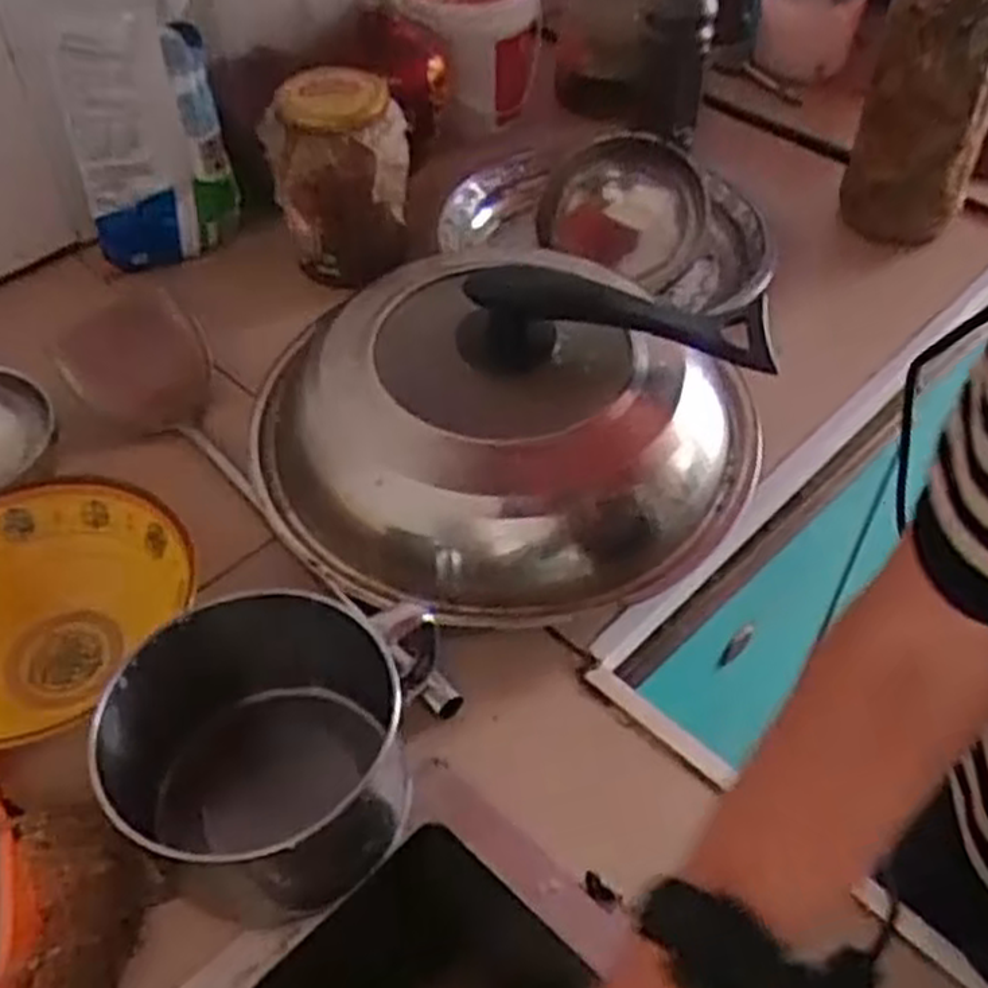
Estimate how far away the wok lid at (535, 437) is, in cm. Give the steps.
Opposite edges: (250, 437), (762, 437)
True size ≈ 30.3 cm
Size in the image = 762 − 250 = 512 px
Focal length ≈ 1010 px
Depth = focal length × true size ÷ size in the image = 1010 × 30.3 ÷ 512 = 59.8 cm
